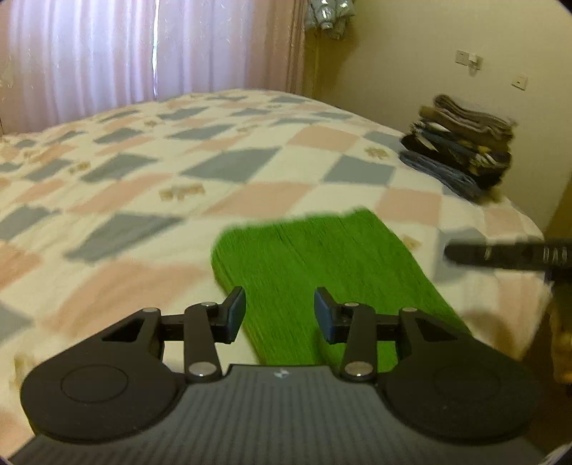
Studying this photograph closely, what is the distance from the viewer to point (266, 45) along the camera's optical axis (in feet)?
5.511

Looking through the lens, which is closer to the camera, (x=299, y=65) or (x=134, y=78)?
(x=134, y=78)

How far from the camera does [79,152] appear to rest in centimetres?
57.4

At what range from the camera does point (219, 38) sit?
1.473m

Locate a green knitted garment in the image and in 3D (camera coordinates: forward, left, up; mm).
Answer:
(322, 265), at (250, -39, -35)

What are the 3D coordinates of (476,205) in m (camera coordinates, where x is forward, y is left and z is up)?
(0.502, -0.459, 0.052)

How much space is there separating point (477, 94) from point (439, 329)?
173.1 cm

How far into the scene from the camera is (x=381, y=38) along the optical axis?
58.86 inches

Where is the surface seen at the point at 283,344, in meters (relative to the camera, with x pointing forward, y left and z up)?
(0.196, -0.002, -0.091)

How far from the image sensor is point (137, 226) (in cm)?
35.9

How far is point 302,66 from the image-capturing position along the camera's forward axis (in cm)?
186.0

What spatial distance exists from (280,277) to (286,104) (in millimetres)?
982

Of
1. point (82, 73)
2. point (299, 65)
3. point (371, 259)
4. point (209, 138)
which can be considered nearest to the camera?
point (371, 259)

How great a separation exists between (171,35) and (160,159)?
1402mm

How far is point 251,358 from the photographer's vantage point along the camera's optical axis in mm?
210

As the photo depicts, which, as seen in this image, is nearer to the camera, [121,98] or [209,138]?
[209,138]

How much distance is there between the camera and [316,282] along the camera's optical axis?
234mm

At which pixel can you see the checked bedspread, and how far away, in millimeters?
[143, 186], 446 millimeters

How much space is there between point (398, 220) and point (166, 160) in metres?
0.488
